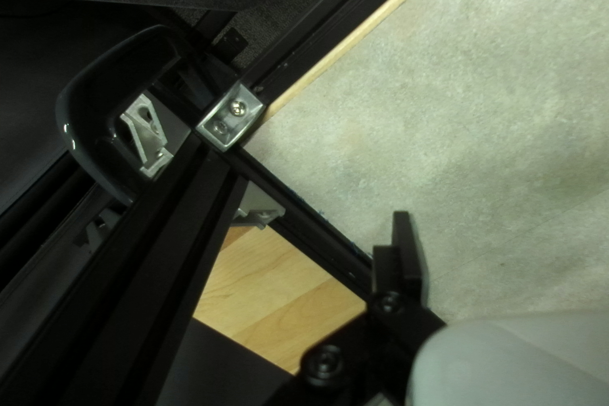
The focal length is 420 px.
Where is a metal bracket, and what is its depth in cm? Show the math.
Position in the image: (234, 115)
Opposite edges: (210, 140), (253, 93)
Size in the image = √((253 − 210)² + (140 − 93)²) = 64 px
Physical size ≈ 3.4 cm
Distance = focal length × physical size / size in the image = 420 × 3.4 / 64 = 22.3 cm
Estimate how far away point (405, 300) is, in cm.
10.7
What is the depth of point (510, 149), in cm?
24.9
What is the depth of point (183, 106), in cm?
22.3
